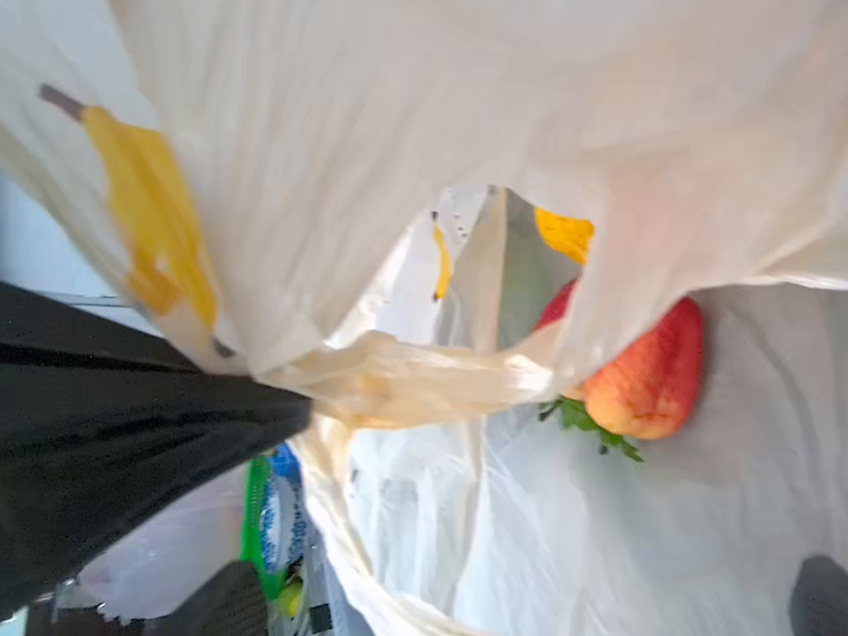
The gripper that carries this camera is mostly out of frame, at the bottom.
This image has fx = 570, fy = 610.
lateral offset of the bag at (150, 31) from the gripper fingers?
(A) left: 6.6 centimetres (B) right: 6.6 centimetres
A
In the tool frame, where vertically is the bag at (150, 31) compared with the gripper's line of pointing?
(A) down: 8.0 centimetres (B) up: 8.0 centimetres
B
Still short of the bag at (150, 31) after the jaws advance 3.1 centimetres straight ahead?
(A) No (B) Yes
B
